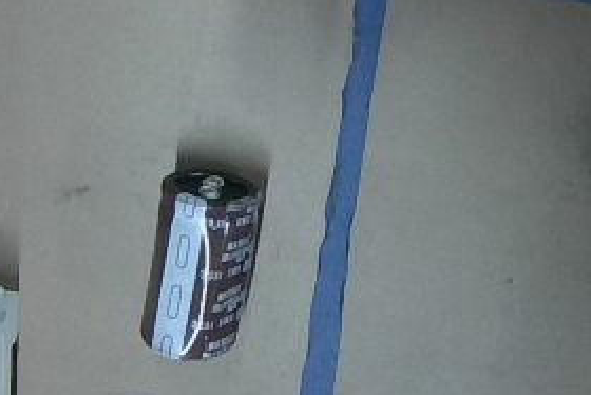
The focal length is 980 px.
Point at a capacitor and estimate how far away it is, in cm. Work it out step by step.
Location: (207, 210)
Endpoints: (188, 360), (215, 174)
Size in pixels = √((215 − 188)² + (360 − 174)²) = 188 px
Real size ≈ 5.5 cm
Depth = focal length × real size / size in pixels = 980 × 5.5 / 188 = 28.7 cm
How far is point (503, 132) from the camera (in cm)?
30.3
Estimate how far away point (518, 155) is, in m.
0.305
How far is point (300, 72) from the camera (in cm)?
30.3
